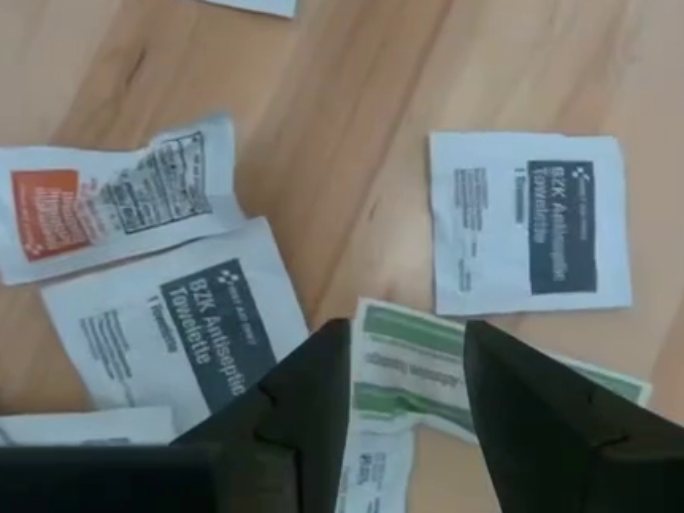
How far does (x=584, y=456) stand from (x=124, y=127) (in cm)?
12.3

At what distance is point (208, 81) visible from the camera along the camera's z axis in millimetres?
134

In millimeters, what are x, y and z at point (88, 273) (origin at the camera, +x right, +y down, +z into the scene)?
(-62, 4, 127)

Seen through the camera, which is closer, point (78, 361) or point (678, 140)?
point (78, 361)

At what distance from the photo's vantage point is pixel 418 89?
0.139 m

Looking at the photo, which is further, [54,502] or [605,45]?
[605,45]

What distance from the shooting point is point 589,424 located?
6.2cm

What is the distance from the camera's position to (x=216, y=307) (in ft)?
0.428

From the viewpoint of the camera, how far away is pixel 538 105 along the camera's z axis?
0.469 feet

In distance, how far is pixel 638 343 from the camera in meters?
0.145

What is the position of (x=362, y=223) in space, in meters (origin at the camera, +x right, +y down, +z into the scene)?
(0.006, -0.009, 0.137)

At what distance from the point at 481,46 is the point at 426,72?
18mm

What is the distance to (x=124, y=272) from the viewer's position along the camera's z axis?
0.421ft

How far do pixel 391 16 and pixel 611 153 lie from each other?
7.3 centimetres

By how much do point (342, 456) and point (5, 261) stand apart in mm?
94

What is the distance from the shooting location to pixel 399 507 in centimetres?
13.7

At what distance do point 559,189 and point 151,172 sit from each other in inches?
4.28

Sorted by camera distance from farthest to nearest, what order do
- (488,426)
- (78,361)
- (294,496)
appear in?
(78,361), (488,426), (294,496)

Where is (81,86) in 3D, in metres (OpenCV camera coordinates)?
(-0.065, -0.042, 0.130)

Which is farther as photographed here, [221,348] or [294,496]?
[221,348]

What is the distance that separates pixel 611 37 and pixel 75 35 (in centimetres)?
14.6

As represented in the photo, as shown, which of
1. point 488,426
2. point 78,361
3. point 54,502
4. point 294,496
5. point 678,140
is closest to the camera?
point 54,502

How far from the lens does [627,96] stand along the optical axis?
0.479 ft
